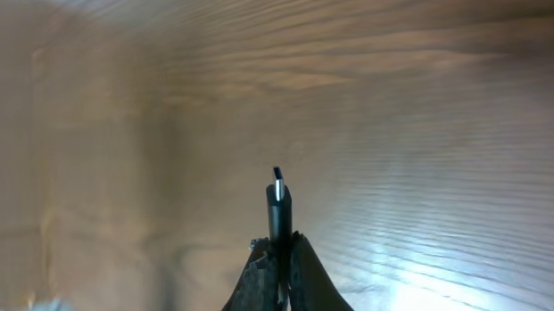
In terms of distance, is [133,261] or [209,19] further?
[133,261]

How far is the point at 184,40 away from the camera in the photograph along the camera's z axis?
38.0 cm

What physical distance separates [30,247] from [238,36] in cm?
83.9

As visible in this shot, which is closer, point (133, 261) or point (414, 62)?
point (414, 62)

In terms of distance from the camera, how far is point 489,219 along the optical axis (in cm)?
19.7

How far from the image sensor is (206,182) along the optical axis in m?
0.369

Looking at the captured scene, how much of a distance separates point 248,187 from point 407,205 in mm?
167

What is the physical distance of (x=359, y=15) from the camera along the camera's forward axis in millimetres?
242

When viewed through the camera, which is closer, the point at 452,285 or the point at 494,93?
the point at 494,93

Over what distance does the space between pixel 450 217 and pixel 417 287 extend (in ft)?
0.205

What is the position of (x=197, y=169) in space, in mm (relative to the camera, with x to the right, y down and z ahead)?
(-104, 19, 377)

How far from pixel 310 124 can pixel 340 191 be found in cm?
6.8

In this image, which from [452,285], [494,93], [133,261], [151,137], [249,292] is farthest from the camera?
[133,261]

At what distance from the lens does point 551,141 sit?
0.176 m

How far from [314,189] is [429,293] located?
0.403 ft

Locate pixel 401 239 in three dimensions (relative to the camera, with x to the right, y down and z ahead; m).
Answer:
(0.099, 0.067, 0.231)

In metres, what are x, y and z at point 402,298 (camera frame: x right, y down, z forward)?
(0.102, 0.115, 0.233)

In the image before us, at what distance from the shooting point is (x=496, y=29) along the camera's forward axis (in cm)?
18.9

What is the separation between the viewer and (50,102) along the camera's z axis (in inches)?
27.50

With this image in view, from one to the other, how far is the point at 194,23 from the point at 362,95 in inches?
9.60

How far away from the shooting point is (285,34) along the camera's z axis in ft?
0.939

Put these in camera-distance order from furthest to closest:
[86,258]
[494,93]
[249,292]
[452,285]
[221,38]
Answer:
[86,258] > [221,38] > [452,285] > [494,93] > [249,292]

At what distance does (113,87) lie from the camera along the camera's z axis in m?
0.500
